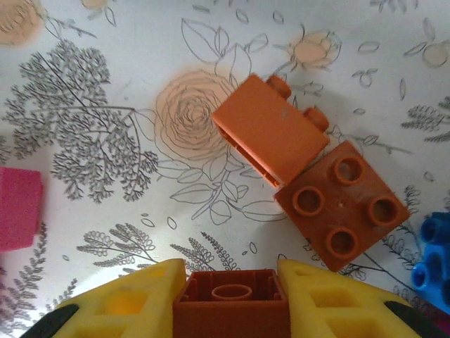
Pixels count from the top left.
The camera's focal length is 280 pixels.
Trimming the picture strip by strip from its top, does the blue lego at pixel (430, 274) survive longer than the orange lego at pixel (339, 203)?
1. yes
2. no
1
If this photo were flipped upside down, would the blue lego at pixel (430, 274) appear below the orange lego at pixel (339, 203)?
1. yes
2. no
2
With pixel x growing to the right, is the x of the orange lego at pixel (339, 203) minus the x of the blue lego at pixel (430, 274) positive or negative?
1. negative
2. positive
1
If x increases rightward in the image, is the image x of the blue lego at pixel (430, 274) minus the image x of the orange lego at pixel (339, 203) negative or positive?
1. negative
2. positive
2
